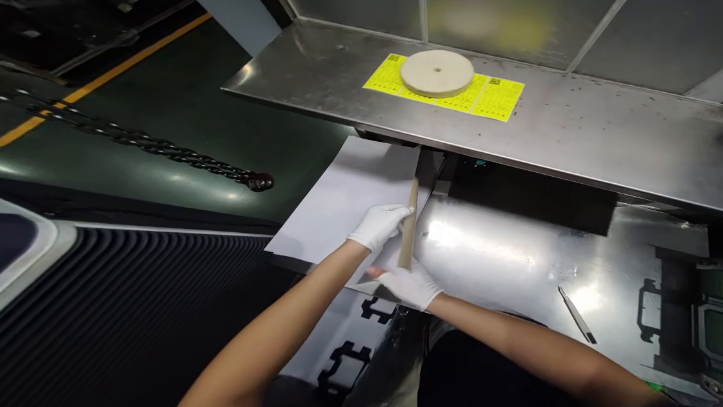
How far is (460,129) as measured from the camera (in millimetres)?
231

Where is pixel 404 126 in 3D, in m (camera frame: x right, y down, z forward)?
(0.049, -0.125, 0.256)

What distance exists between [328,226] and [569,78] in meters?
0.660

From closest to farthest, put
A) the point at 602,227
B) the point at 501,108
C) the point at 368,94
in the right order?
the point at 501,108 → the point at 368,94 → the point at 602,227

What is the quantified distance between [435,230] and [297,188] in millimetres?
1415

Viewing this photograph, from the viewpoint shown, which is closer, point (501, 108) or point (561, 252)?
point (501, 108)

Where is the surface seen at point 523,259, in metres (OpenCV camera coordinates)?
(0.427, 0.213, 0.480)

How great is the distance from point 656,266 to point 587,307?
0.872 feet

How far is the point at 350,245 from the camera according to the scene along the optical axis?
366 millimetres

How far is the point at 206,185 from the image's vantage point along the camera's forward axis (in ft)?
7.116

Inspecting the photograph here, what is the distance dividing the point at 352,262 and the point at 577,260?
1.954ft

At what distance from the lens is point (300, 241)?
2.217 feet

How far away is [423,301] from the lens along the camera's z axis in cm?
34.7

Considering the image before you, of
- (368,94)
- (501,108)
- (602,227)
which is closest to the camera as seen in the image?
(501,108)

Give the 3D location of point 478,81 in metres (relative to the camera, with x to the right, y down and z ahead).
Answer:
(0.148, -0.222, 0.241)

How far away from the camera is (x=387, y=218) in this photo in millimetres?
382

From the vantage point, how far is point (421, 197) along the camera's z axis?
57.3 cm

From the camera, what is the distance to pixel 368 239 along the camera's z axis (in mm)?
367

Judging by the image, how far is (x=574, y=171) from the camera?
0.555ft

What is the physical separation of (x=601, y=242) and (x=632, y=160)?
1.666ft

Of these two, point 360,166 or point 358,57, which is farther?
point 360,166

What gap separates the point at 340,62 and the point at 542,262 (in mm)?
720

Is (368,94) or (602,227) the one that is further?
(602,227)
